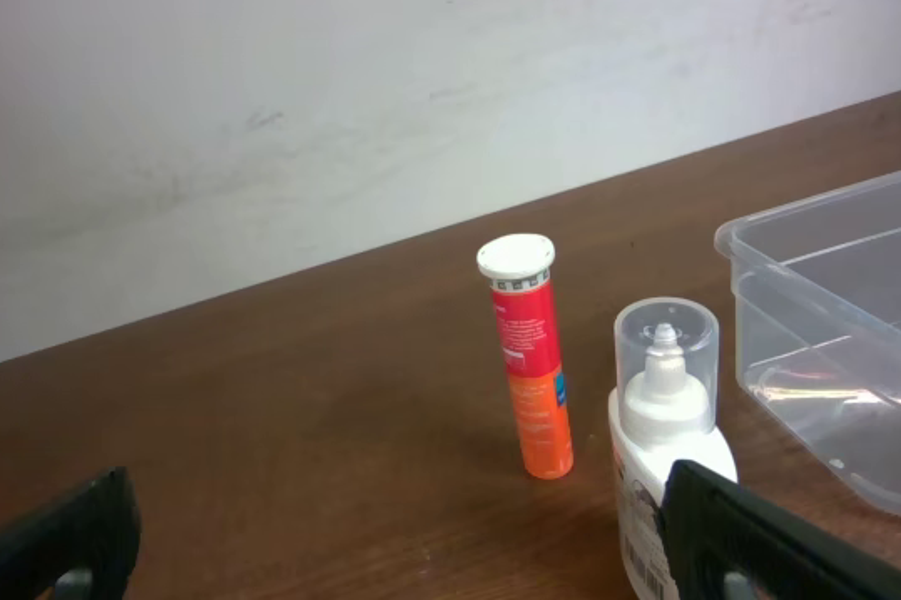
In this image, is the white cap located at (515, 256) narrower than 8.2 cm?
Yes

